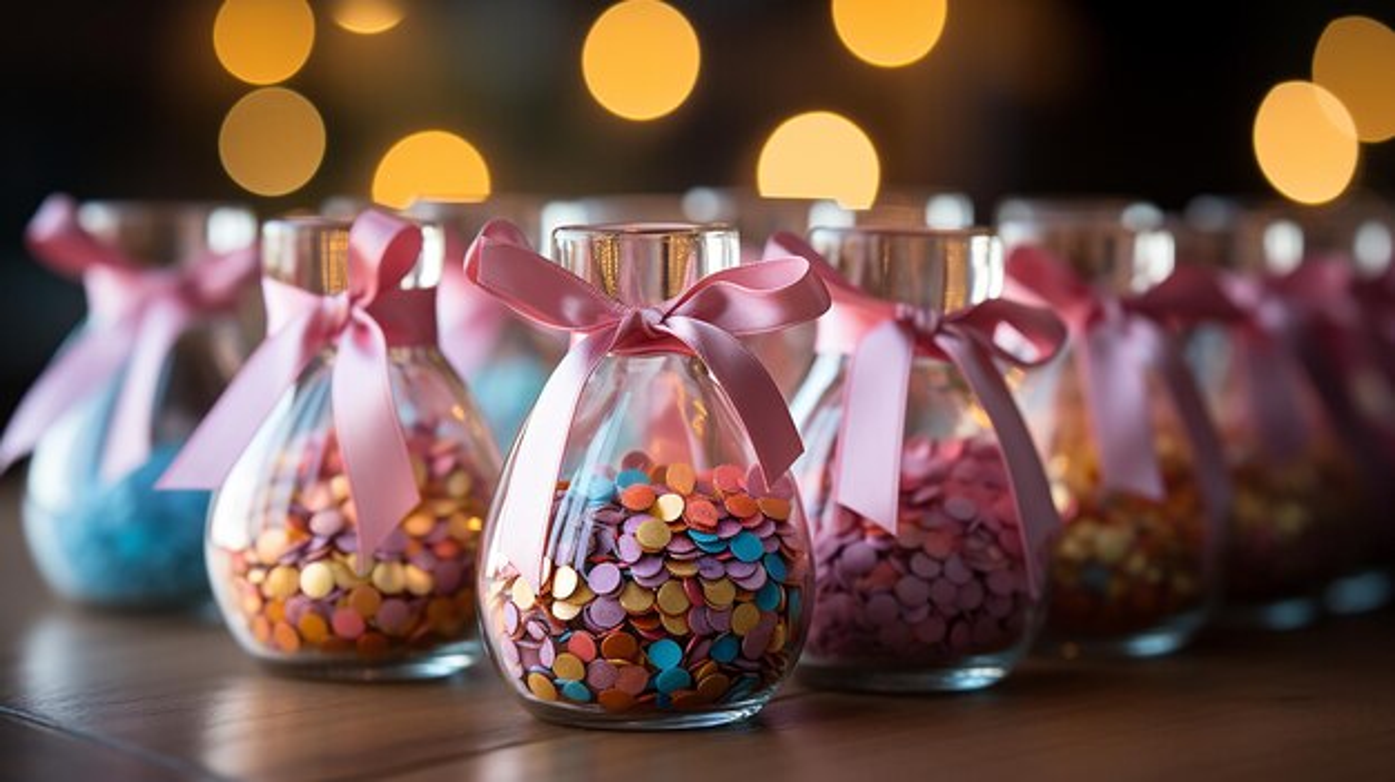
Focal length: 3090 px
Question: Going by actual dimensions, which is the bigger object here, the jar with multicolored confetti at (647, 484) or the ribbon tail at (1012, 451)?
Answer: jar with multicolored confetti

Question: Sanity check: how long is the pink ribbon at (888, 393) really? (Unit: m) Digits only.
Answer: 0.086

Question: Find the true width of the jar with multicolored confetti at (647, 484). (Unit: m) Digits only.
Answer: 0.058

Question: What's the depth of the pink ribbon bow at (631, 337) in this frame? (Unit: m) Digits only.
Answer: 0.628

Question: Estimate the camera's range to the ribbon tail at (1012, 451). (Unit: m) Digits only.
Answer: 0.663

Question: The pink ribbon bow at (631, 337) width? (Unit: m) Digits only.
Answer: 0.074

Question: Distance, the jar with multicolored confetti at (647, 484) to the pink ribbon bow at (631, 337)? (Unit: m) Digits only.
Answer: 0.031

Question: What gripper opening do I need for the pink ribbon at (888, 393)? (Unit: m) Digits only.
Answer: 0.055

